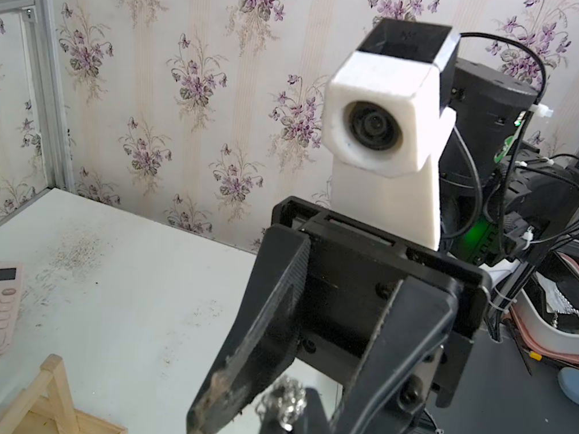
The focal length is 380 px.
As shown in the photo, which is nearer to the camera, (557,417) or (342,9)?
(342,9)

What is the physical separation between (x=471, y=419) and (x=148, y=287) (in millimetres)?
602

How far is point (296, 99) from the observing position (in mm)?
722

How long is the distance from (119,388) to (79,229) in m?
0.354

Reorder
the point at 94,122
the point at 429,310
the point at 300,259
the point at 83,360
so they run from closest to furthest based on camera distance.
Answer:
the point at 429,310 → the point at 300,259 → the point at 83,360 → the point at 94,122

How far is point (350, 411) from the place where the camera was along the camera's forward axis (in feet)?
0.397

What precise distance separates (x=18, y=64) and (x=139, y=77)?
8.78 inches

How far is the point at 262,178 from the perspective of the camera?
0.828 metres

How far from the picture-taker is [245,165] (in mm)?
819

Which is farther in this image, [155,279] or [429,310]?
[155,279]

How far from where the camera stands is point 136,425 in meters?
0.556

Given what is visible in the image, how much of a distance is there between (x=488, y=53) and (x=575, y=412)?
0.617 meters

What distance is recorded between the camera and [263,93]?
2.392ft

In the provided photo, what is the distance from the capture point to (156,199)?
0.919 meters

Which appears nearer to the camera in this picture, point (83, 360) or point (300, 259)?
point (300, 259)

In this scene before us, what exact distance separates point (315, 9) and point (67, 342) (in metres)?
0.646

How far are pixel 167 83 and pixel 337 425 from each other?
75.8 cm

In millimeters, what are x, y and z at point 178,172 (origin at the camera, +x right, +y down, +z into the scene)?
(-249, -97, 865)

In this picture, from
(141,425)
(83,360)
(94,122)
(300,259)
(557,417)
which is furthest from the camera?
(94,122)

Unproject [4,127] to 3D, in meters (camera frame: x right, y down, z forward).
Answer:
(-0.560, -0.166, 0.755)

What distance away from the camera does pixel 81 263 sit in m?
0.744

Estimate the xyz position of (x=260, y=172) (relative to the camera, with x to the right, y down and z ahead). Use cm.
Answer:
(-6.2, -9.2, 82.0)

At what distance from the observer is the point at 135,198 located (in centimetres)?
93.2
